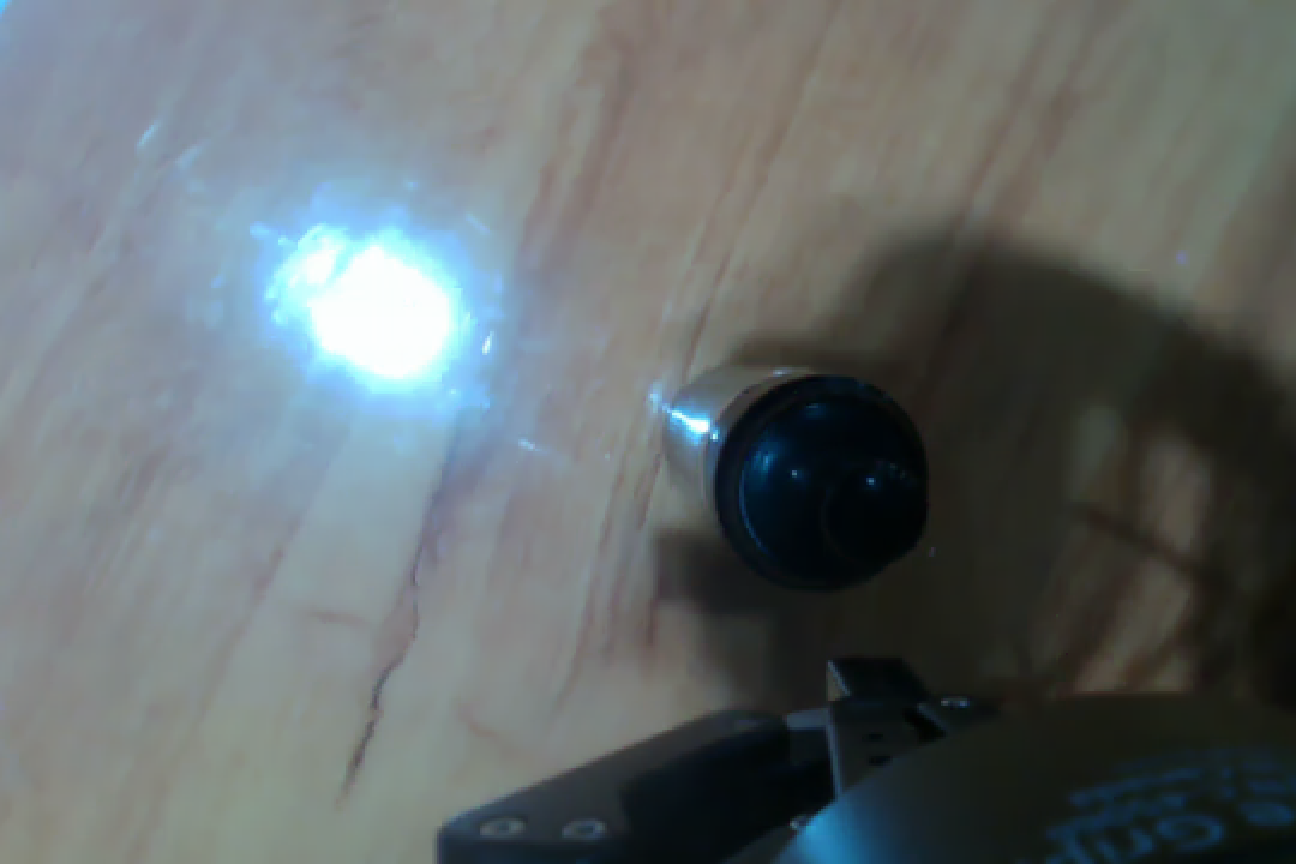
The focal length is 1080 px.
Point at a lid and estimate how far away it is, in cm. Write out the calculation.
Location: (824, 459)
Edge pixels: (822, 378), (822, 589)
Apparent span = 589 - 378 = 211 px
Physical span ~ 6.0 cm
Depth = focal length * physical span / apparent span = 1080 * 6.0 / 211 = 30.7 cm
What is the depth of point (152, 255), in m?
0.39
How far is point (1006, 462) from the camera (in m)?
0.44
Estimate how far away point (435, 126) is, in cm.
39.8
